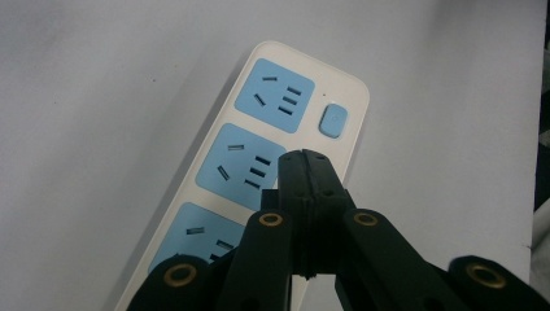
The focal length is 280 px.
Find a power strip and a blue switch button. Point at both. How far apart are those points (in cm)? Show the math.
Power strip: pixel (296, 104), depth ~ 14.8 cm
Blue switch button: pixel (335, 115), depth ~ 14.8 cm
Difference across the image ~ 2.1 cm
Depth difference = 14.8 - 14.8 = 0.0 cm
Distance = sqrt(difference across the image**2 + depth difference**2) = sqrt(2.1**2 + 0.0**2) = 2.1 cm
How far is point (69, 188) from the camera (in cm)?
14.9
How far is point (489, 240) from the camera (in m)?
0.174
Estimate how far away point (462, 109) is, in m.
0.199
